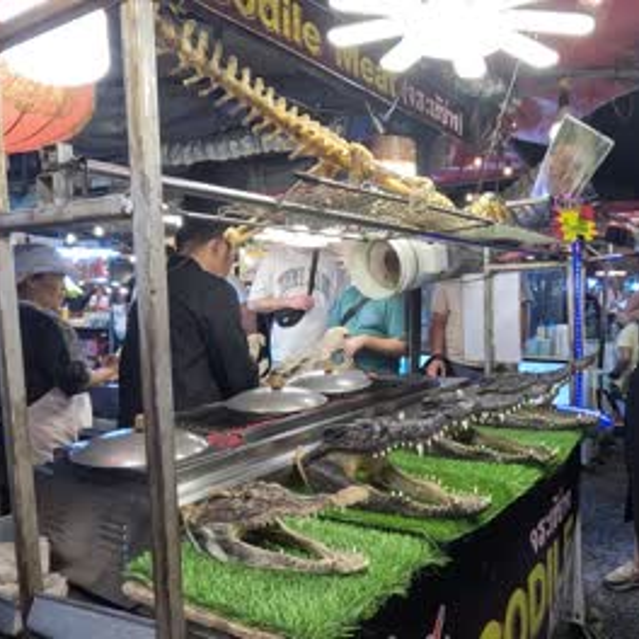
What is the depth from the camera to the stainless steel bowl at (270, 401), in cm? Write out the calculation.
Edges: (226, 401), (327, 401)
Actual size across the view ≈ 37.5 cm
Apparent size = 327 - 226 = 101 px
Focal length ≈ 610 px
Depth = focal length · actual size / apparent size = 610 · 37.5 / 101 = 226.5 cm
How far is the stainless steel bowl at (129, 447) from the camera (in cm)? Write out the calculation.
Edges: (71, 446), (207, 448)
Actual size across the view ≈ 35.0 cm
Apparent size = √((207 - 71)² + (448 - 446)²) = 136 px
Depth = focal length · actual size / apparent size = 610 · 35.0 / 136 = 157.0 cm
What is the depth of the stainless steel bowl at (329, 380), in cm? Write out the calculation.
Edges: (288, 384), (372, 381)
Actual size across the view ≈ 38.0 cm
Apparent size = √((372 - 288)² + (384 - 381)²) = 84 px
Depth = focal length · actual size / apparent size = 610 · 38.0 / 84 = 276.0 cm
